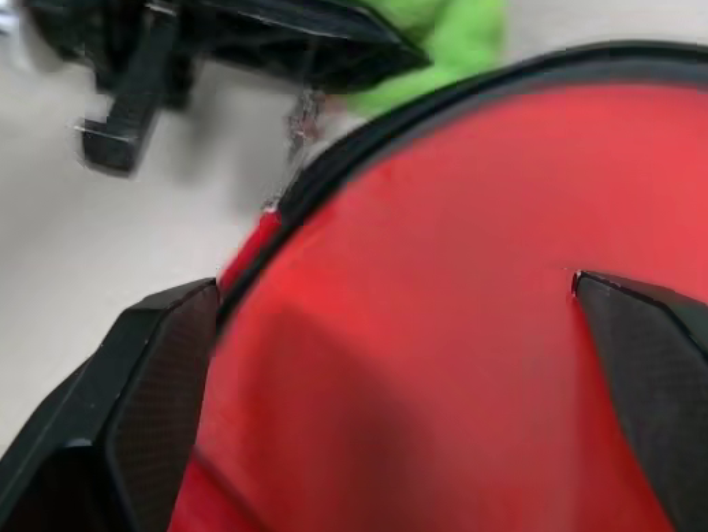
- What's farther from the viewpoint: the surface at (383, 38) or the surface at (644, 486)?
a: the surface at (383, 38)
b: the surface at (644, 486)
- a
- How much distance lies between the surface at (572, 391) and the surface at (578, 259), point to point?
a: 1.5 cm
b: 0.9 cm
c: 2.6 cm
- c
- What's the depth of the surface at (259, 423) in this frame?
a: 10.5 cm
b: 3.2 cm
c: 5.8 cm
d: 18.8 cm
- a
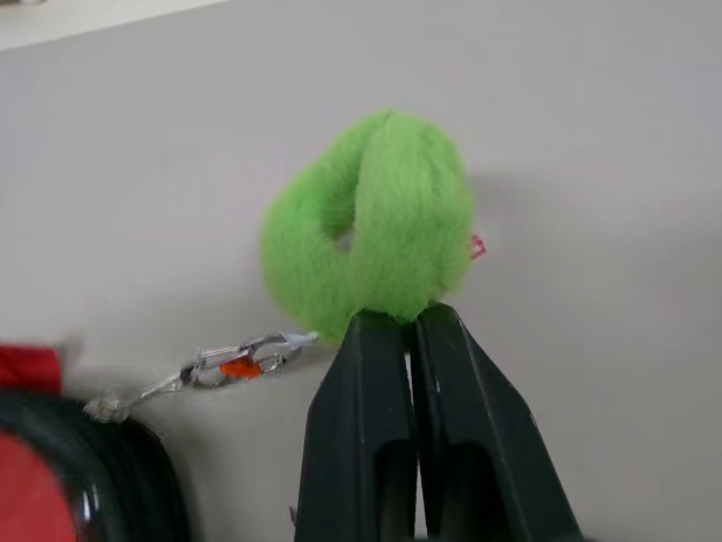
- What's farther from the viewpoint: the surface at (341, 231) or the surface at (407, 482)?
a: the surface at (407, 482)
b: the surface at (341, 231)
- b
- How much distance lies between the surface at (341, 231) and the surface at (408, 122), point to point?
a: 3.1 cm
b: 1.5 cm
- a
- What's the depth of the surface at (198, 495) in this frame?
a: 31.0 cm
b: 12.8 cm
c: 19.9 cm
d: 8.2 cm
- b
